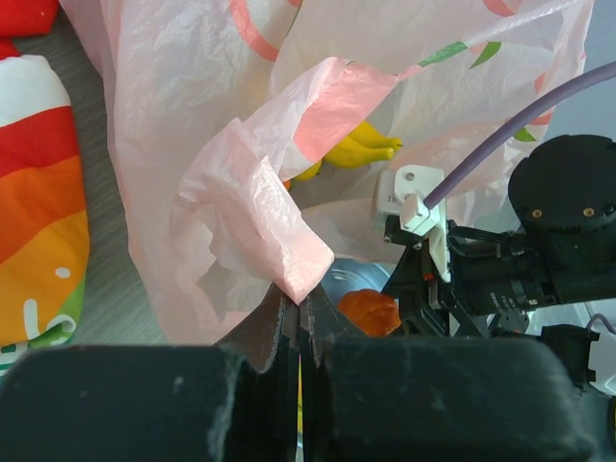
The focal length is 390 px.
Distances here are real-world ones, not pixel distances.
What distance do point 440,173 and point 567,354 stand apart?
1.206ft

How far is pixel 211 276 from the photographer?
0.178m

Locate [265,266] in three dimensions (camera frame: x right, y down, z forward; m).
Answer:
(-0.013, 0.011, 0.121)

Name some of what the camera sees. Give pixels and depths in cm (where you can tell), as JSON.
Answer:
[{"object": "orange pumpkin", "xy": [370, 309]}, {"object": "rainbow-striped cloth", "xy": [28, 222], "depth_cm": 23.6}]

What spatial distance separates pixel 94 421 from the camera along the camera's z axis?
3.0 centimetres

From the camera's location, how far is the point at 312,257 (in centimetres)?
12.4

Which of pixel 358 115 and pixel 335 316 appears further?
pixel 358 115

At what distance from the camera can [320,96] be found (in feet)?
0.537

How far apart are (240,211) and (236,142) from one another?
0.082ft

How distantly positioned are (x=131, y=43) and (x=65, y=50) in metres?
0.153

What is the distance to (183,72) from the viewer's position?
20.9 cm

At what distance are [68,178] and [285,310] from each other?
0.804 ft

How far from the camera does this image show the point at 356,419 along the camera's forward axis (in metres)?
0.032

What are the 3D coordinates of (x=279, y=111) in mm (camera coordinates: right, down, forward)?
(-11, -45, 146)

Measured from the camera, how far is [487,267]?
272mm

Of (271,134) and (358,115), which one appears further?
(358,115)

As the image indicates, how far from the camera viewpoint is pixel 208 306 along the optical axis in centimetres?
18.1

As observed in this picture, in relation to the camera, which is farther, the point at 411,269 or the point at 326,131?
the point at 411,269
